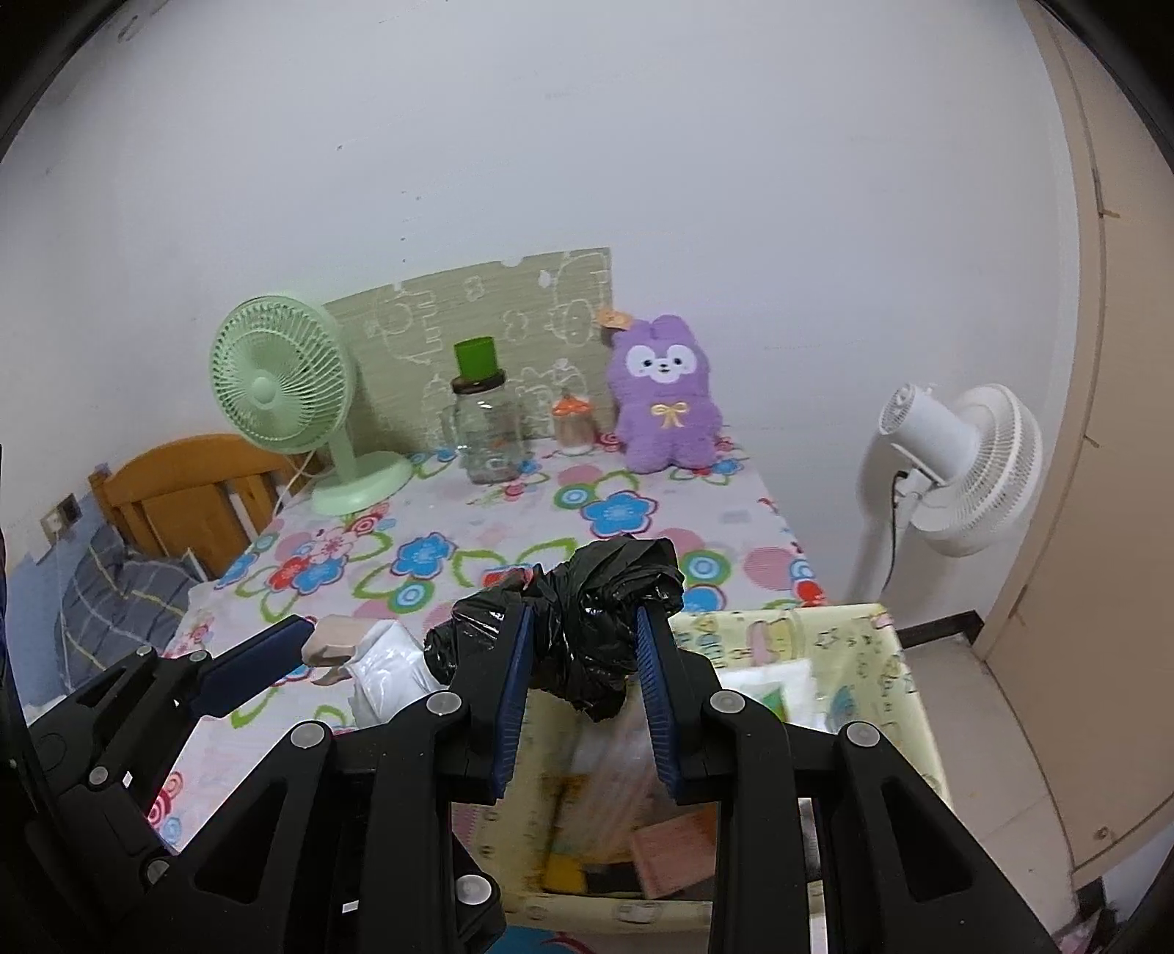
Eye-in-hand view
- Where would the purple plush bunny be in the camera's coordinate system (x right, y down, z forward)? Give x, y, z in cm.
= (9.5, -16.5, 55.2)
